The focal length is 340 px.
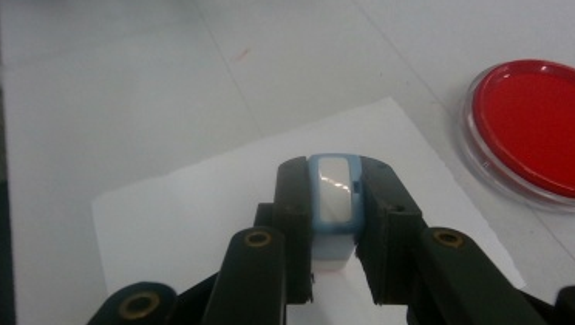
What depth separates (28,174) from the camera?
0.149m

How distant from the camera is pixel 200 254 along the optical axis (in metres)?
0.132

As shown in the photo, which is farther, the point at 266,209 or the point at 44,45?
the point at 44,45

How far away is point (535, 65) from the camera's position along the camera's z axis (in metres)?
0.162

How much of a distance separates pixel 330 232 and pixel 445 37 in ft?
0.539

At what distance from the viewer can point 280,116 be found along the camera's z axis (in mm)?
165

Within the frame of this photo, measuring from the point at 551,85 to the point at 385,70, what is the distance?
0.264ft

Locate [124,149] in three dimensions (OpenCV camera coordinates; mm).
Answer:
(-74, -6, 155)

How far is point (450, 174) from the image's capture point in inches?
5.87

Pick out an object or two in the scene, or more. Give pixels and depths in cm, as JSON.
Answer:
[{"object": "white paper", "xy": [207, 206], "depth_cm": 14.2}, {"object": "blue stamp", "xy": [333, 203], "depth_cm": 8.7}]

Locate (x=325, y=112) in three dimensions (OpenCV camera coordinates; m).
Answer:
(0.019, -0.025, 0.167)

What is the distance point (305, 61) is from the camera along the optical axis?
7.25 inches

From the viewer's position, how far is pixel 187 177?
149 millimetres

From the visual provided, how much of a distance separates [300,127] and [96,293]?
107 mm

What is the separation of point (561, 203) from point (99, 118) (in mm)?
210

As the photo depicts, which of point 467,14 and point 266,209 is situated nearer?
point 266,209

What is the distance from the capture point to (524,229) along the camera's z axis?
136 millimetres

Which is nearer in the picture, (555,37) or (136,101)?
(136,101)
